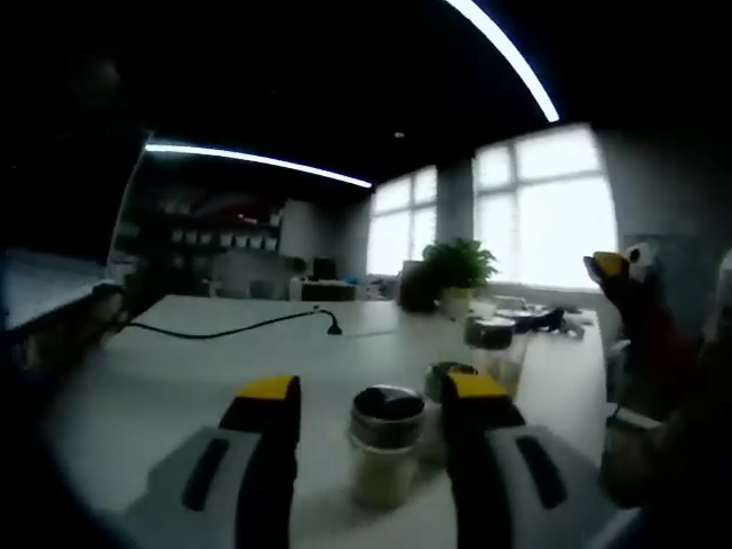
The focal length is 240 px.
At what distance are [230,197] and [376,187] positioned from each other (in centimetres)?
340.1

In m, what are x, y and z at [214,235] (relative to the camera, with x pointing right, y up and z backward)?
(-3.458, 0.822, -4.344)

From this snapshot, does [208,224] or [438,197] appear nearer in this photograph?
[438,197]

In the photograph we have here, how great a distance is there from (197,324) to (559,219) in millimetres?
2903

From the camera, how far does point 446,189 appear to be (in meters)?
3.343

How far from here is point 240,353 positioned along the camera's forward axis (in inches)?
14.55

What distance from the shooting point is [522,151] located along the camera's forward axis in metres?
2.250

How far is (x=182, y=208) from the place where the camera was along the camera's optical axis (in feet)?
12.828

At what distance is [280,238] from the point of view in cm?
522.9

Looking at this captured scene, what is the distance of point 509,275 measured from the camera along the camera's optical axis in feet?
8.050

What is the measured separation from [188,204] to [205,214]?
528 mm

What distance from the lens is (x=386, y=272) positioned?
14.694ft

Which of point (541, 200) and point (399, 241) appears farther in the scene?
point (399, 241)

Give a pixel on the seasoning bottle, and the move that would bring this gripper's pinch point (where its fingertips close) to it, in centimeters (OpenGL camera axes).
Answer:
[386, 444], offset (1.0, -4.4, 1.7)

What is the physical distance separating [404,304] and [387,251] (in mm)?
3273

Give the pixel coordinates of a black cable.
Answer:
[229,332]

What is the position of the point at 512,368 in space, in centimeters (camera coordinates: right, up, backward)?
(17.6, -12.1, -24.6)

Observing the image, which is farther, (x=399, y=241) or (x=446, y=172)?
(x=399, y=241)

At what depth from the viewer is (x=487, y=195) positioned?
2.734 metres
